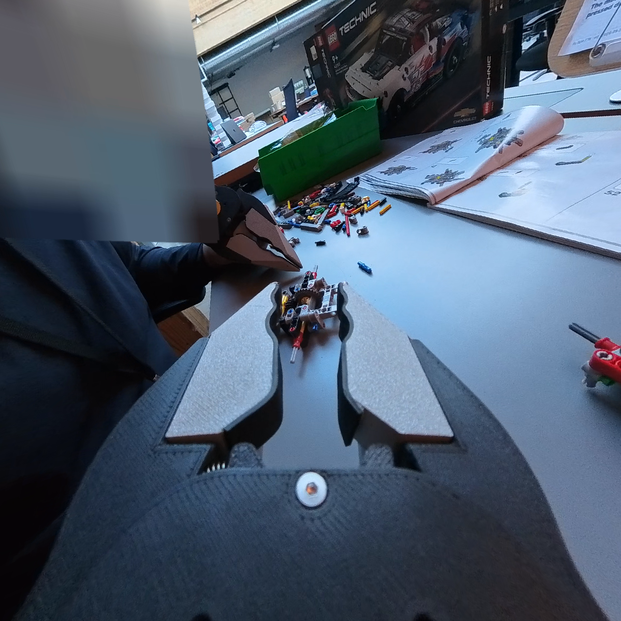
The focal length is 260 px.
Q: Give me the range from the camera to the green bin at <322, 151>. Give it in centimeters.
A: 58 centimeters
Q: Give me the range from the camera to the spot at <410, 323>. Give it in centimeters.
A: 22 centimeters
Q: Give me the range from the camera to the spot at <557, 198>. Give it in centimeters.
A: 25 centimeters
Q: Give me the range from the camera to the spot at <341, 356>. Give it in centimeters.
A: 9 centimeters
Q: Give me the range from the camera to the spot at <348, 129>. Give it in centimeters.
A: 56 centimeters
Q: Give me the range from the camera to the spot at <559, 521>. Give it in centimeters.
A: 11 centimeters
